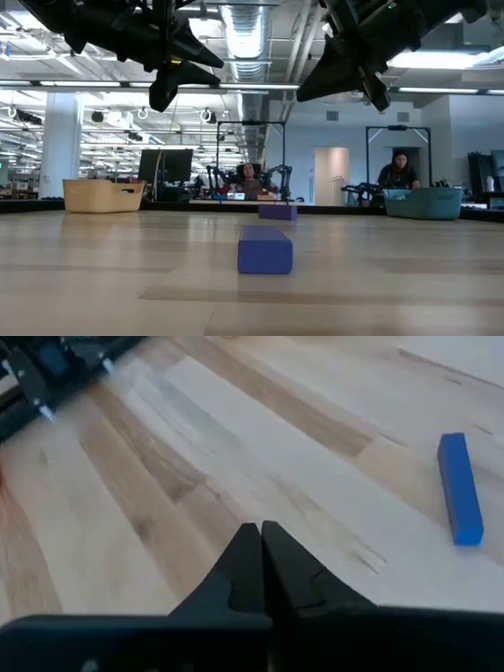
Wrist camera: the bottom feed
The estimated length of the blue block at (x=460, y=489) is 80 millimetres.
